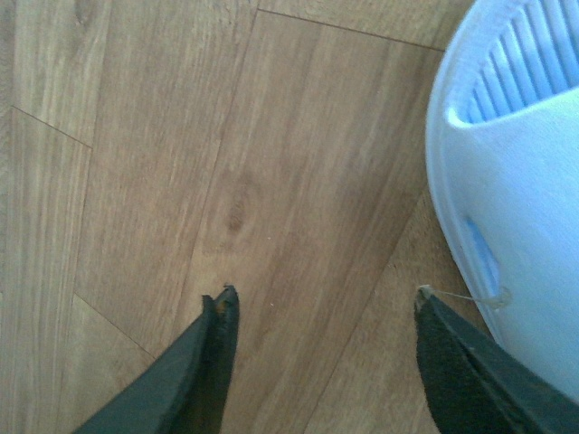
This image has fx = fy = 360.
Which is nearer to us in this shot, point column 122, row 195 or point column 303, row 339?
[1] point column 303, row 339
[2] point column 122, row 195
=> 1
Which is nearer to us in this shot, point column 320, row 373 or point column 182, row 279?
[1] point column 182, row 279
[2] point column 320, row 373
=> 2
Which is nearer to us in this shot, point column 568, row 228 or point column 42, row 261?
[1] point column 568, row 228
[2] point column 42, row 261
=> 1
What is the true 3D distance from point column 182, row 279 to point column 184, row 208?
[1] 0.046 meters
[2] 0.084 meters
=> 1
depth from camera for point column 184, row 208
[1] 0.456 meters
[2] 0.215 meters
[3] 0.101 meters
[4] 0.968 meters
=> 2
Give the 3D distance separating point column 320, row 373 and point column 42, row 261.
[1] 0.260 meters
[2] 0.122 meters
=> 1
